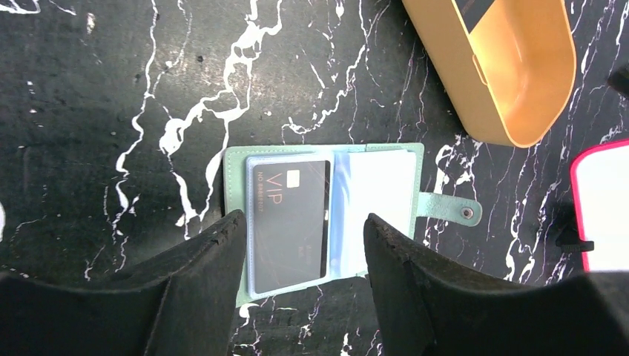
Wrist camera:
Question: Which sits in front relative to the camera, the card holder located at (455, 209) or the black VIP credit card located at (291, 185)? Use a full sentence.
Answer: Between the card holder located at (455, 209) and the black VIP credit card located at (291, 185), the one closer to the camera is the black VIP credit card.

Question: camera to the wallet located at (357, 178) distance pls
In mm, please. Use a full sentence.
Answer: Along the camera's viewing axis, the wallet located at (357, 178) is 225 mm out.

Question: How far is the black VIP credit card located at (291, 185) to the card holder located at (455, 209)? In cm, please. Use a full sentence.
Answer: The distance separating the black VIP credit card located at (291, 185) and the card holder located at (455, 209) is roughly 14 cm.

